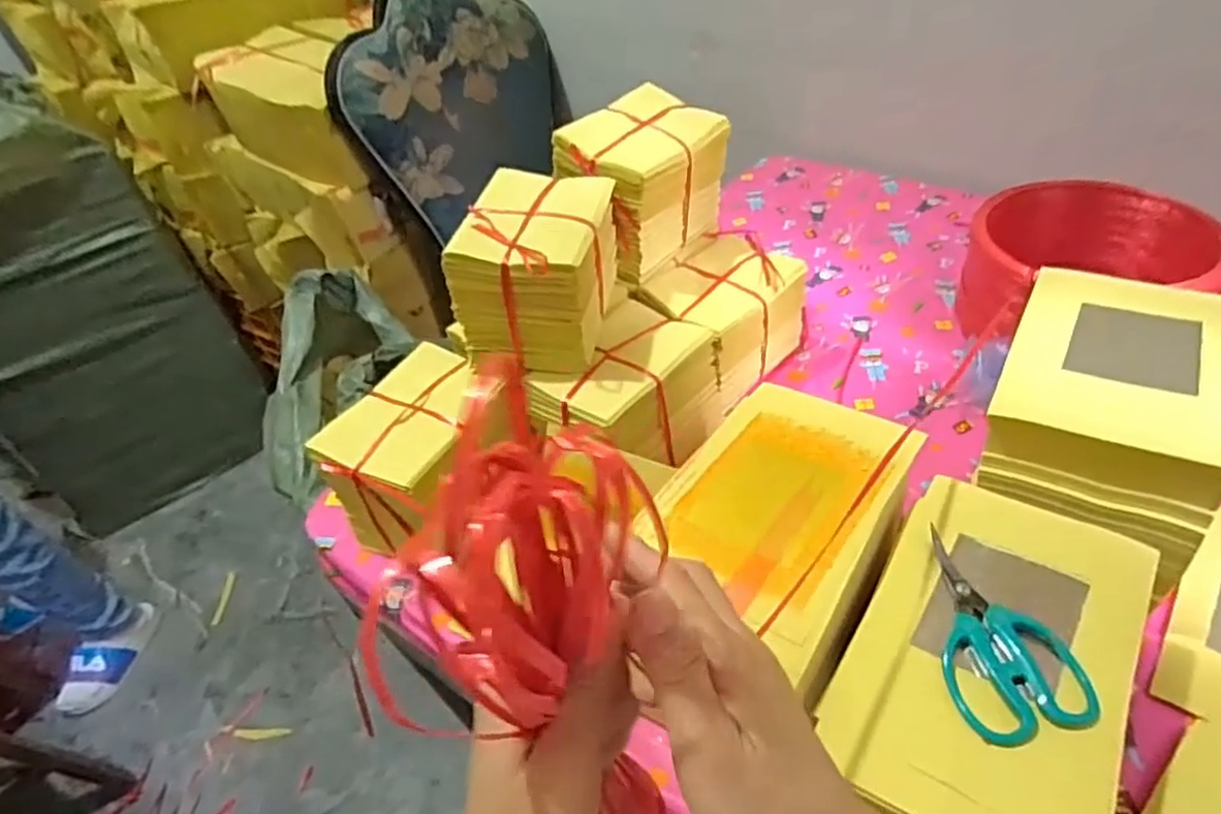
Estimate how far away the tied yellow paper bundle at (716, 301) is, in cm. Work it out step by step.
Opposite edges: (734, 232), (723, 412)
Physical size parallel to the image plane ~ 21.3 cm
Size in the image = sqrt((734 - 723)**2 + (412 - 232)**2) = 180 px
Focal length ~ 700 px
Depth = focal length * physical size / size in the image = 700 * 21.3 / 180 = 82.8 cm
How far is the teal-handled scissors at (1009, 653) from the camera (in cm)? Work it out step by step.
Opposite edges: (934, 555), (1100, 706)
Physical size parallel to the image plane ~ 15.2 cm
Size in the image = sqrt((1100 - 934)**2 + (706 - 555)**2) = 224 px
Depth = focal length * physical size / size in the image = 700 * 15.2 / 224 = 47.5 cm
